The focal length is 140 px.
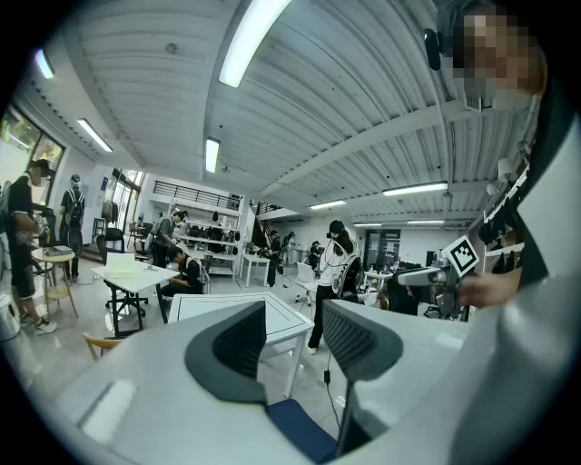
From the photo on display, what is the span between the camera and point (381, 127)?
1.242 m

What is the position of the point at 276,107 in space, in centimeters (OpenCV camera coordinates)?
(-18.8, -154.2, 129.9)

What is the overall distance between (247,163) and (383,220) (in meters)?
4.687

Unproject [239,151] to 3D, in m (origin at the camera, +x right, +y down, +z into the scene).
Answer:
(-0.985, -1.567, 2.236)

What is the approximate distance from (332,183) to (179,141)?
329.4cm

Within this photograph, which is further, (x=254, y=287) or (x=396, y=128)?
(x=254, y=287)

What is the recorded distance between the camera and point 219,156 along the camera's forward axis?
95.00 inches

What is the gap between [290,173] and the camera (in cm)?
277.6

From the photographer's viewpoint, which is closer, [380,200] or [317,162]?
[317,162]

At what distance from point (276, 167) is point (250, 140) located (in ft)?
2.866

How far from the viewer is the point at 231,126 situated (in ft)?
5.331

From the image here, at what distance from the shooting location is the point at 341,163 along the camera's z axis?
2.235 m

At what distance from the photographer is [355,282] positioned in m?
1.360

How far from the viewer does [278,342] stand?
1.975 feet

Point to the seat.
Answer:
[300, 438]

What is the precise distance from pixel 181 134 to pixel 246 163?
4.564 ft

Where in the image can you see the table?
[238,301]

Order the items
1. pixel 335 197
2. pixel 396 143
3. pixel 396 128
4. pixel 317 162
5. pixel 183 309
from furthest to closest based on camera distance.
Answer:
pixel 335 197
pixel 317 162
pixel 396 143
pixel 396 128
pixel 183 309

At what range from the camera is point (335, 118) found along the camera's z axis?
4.439 feet
